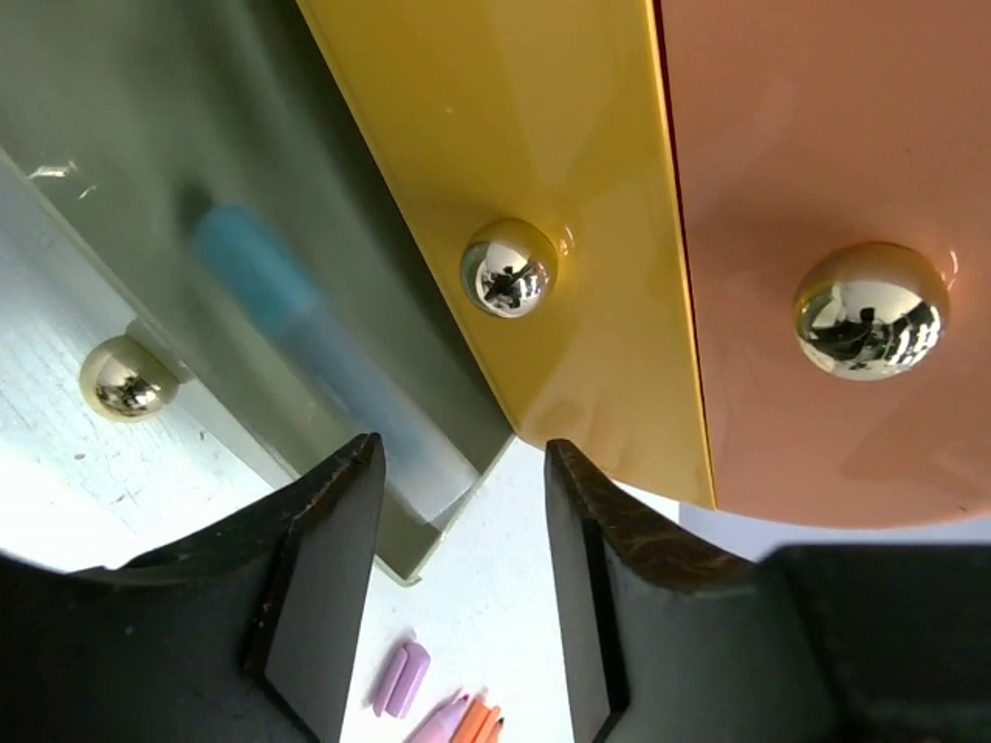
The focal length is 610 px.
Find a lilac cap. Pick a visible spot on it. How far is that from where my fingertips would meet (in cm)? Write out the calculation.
Where the fingertips would meet: pixel (462, 445), depth ≈ 14.9 cm
Lilac cap: pixel (404, 674), depth ≈ 36.8 cm
Ahead = object depth − fingertip depth = 36.8 − 14.9 = 21.9 cm
Right of the fingertips ≈ -4.3 cm
Down from the fingertips ≈ 16.4 cm
Straight-line distance = √(ahead² + right² + down²) = √(21.9² + (-4.3)² + 16.4²) = 27.7 cm
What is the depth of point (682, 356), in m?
0.15
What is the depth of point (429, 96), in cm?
12.8
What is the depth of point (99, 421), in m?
0.21
